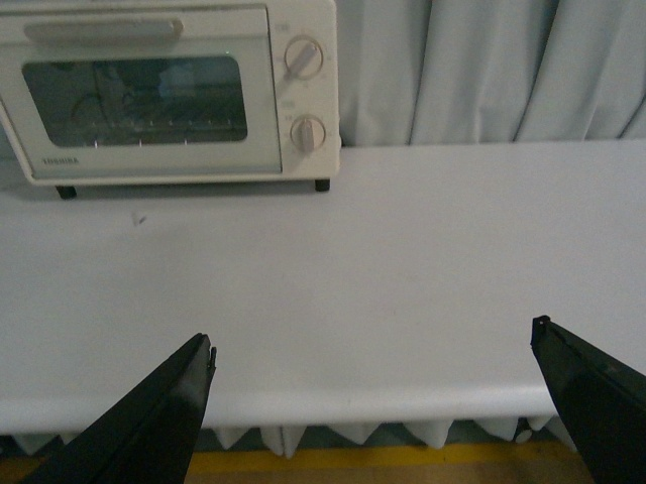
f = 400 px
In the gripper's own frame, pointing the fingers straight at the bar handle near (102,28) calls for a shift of 231 millimeters left and 60 millimeters up.
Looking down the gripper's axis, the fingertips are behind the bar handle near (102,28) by 379 millimeters.
